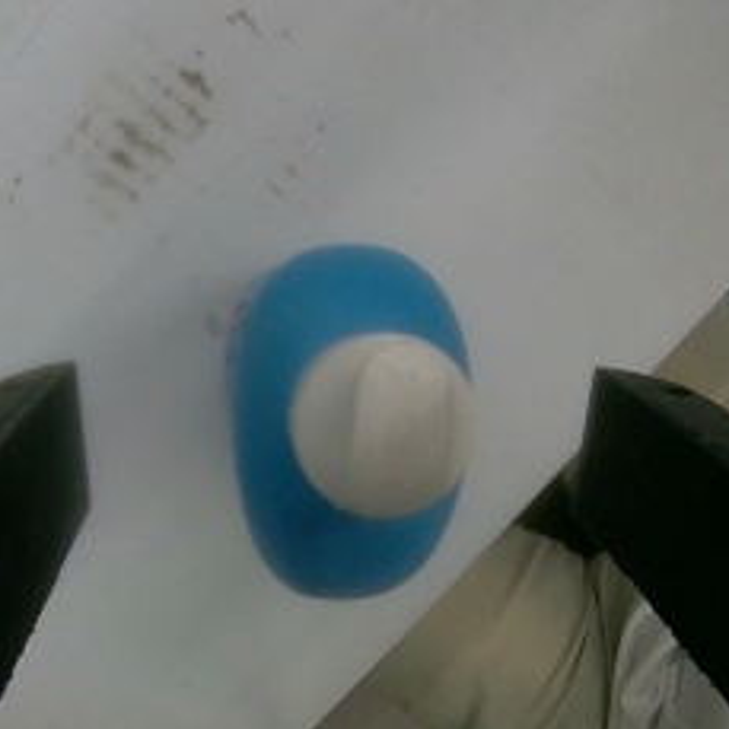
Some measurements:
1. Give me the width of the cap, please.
2.9 centimeters
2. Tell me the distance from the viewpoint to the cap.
11.0 centimeters
